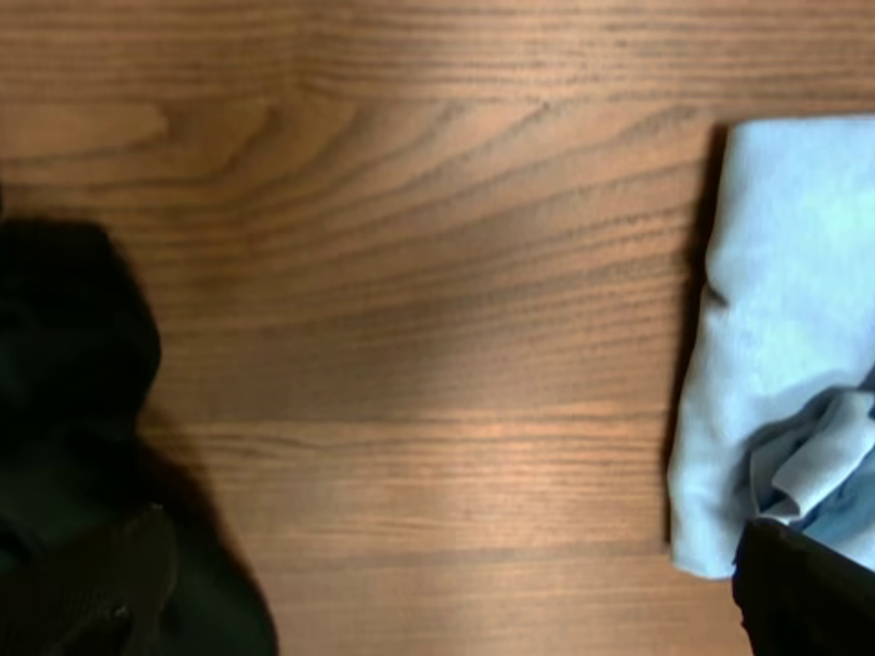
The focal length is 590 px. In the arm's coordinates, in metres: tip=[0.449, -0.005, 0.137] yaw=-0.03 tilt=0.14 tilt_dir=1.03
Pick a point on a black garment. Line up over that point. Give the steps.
Black garment: at (15, 343)
Spot straight below the gripper: (430, 296)
Offset right in the picture ~ -0.139 m
Offset up in the picture ~ -0.007 m
Picture right, in the arm's axes = (cos(yaw), sin(yaw)) = (cos(-0.03), sin(-0.03)) = (1.000, -0.030)
Picture up, in the arm's axes = (-sin(yaw), cos(yaw)) = (0.030, 1.000)
Move = offset right * picture right + offset up * picture up = -0.139 * (1.000, -0.030) + (-0.007) * (0.030, 1.000) = (-0.139, -0.003) m
New position = tip + move = (0.449, -0.005) + (-0.139, -0.003) = (0.310, -0.008) m
Distance to move = sqrt((-0.139)**2 + (-0.003)**2) = 0.139 m
Lined up already (within 0.02 m)? 0.139 >= 0.02, so no
